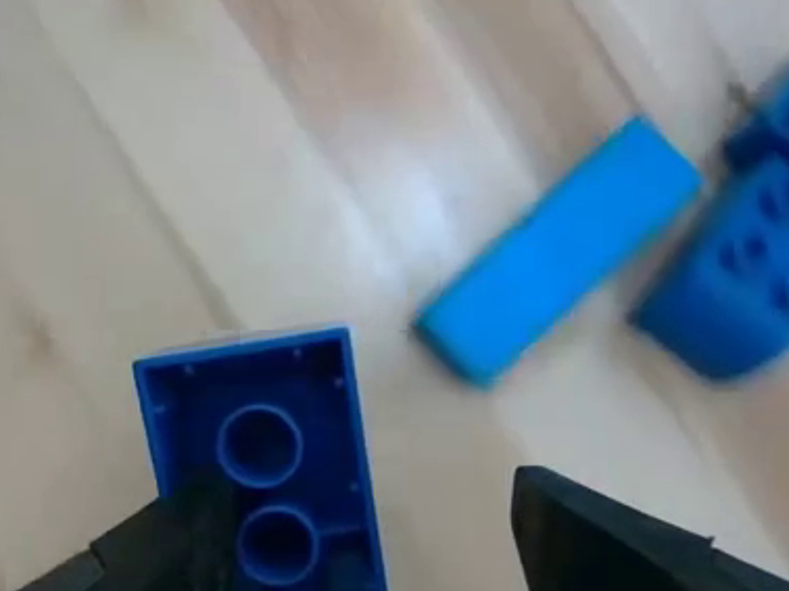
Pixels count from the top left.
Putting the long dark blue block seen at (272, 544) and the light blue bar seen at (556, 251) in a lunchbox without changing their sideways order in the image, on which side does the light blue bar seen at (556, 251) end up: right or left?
Right

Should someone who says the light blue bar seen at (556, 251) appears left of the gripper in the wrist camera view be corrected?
Yes

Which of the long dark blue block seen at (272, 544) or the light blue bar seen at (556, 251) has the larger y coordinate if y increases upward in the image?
The light blue bar

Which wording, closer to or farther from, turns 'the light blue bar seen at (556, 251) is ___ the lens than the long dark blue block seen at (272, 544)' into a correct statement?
Farther from

